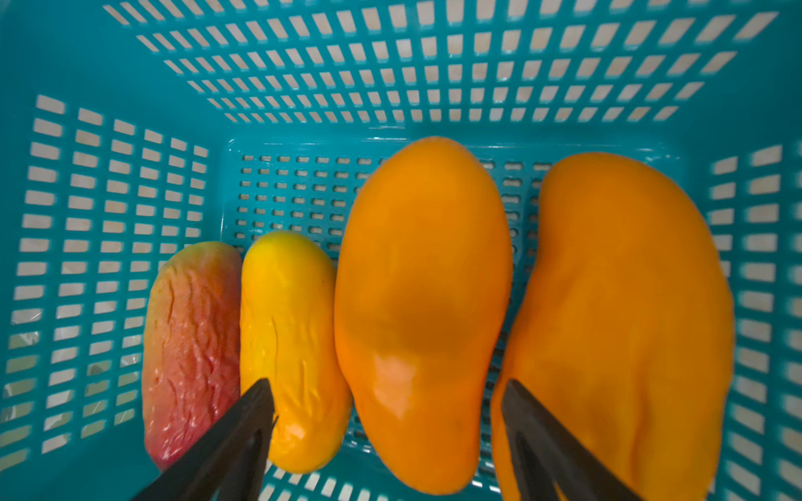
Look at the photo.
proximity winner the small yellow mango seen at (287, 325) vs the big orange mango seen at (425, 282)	big orange mango
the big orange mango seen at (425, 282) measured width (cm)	7.1
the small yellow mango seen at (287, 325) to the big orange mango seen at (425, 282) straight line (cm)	6.8
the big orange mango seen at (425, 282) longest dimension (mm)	134
